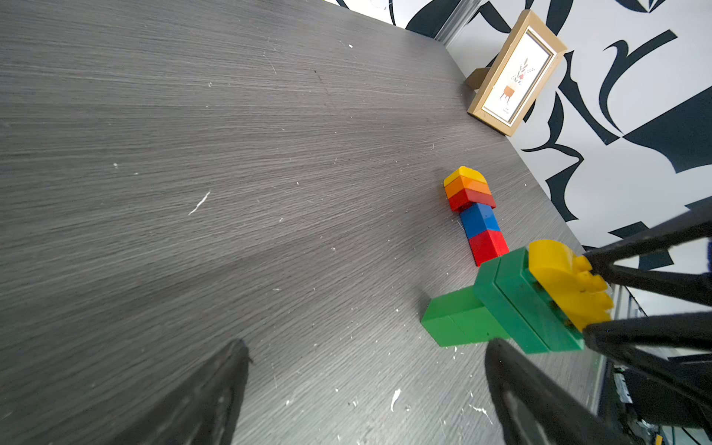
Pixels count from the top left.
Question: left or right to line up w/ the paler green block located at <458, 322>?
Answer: right

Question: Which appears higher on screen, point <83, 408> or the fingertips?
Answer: the fingertips

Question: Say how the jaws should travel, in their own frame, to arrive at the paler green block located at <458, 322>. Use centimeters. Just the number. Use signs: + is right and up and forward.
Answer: (8.2, -8.5, 8.8)

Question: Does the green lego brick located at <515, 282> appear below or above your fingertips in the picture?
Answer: above

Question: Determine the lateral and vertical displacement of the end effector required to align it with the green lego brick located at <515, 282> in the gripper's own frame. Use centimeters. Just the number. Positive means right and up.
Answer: (10.3, -2.6)

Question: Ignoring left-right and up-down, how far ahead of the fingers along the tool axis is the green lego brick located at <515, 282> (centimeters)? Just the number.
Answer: 6.7

